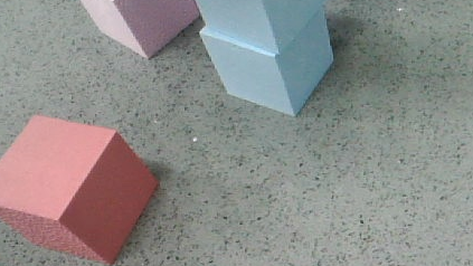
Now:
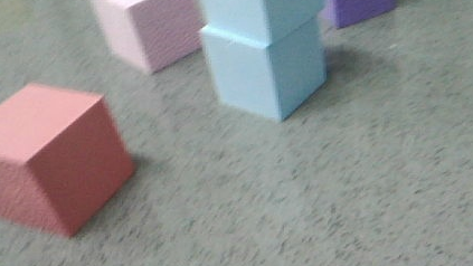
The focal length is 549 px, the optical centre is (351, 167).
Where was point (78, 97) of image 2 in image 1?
[92, 131]
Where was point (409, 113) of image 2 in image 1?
[426, 99]
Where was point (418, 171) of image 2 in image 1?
[441, 173]
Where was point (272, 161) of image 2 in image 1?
[293, 166]
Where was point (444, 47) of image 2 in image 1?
[455, 9]
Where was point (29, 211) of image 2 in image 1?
[66, 247]
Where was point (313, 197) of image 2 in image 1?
[340, 208]
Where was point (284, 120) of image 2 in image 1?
[298, 114]
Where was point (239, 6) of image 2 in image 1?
[245, 14]
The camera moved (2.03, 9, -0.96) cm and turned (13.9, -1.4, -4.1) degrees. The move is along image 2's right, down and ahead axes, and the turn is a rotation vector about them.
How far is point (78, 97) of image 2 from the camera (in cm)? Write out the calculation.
Same point in image 1: (92, 131)
Lens distortion: small
Corrected for the turn = (92, 131) rotated by (-13.9, 1.4, 4.1) degrees = (104, 247)
Shift in y = 247 − 97 = 150 px
Pixels from centre = 247 − 167 = 80 px
Depth = (focal length × move down − pixels from centre × move ahead) ÷ shift = (549 × 9 − 80 × (-0.96)) ÷ 150 = (4941 − (-76.8)) ÷ 150 = 5017.8 ÷ 150 = 33.5 cm
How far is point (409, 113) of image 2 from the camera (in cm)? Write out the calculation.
Same point in image 1: (426, 99)
Lens distortion: small
Corrected for the turn = (426, 99) rotated by (-13.9, 1.4, 4.1) degrees = (440, 239)
Shift in y = 239 − 113 = 126 px
Pixels from centre = 239 − 167 = 72 px
Depth = (focal length × move down − pixels from centre × move ahead) ÷ shift = (549 × 9 − 72 × (-0.96)) ÷ 126 = (4941 − (-69.12)) ÷ 126 = 5010.12 ÷ 126 = 39.8 cm
